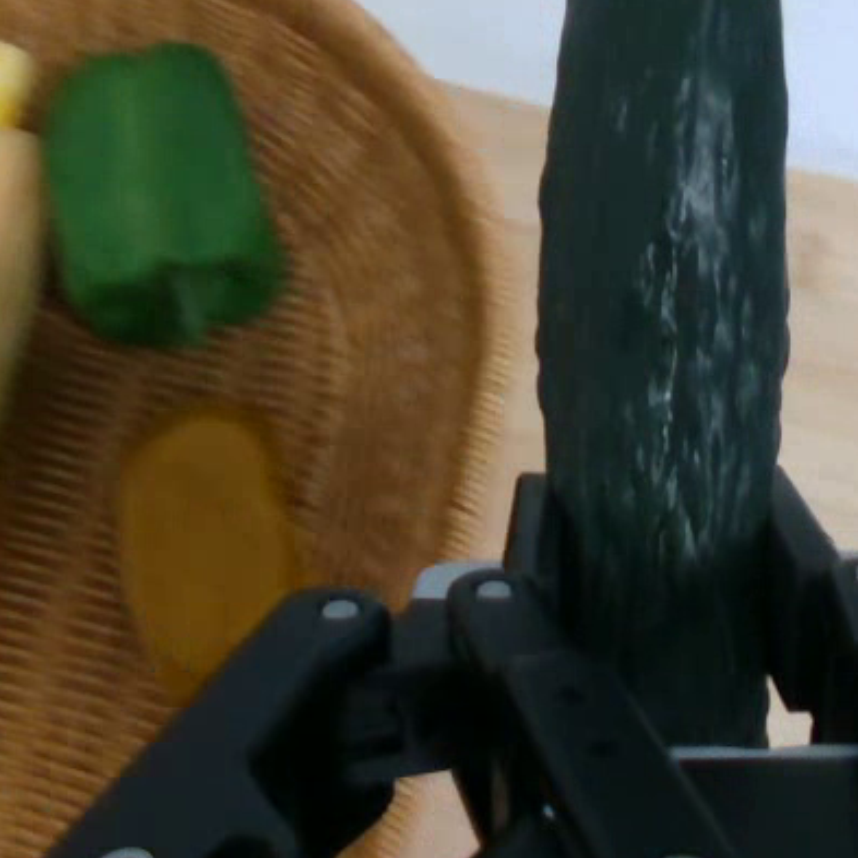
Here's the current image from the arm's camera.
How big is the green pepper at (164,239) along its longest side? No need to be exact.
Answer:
9 cm
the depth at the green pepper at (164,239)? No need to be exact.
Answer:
38 cm
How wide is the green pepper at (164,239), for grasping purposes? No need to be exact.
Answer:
6 cm
